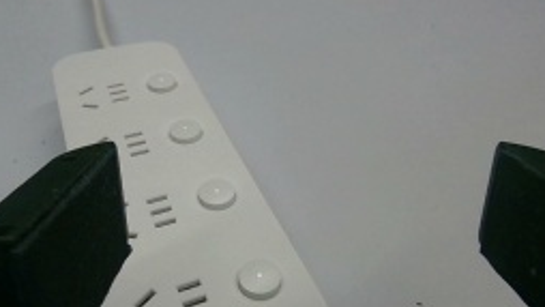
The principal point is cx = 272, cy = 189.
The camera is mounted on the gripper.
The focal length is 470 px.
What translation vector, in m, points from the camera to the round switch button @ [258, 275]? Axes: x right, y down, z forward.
(-0.005, 0.029, 0.154)
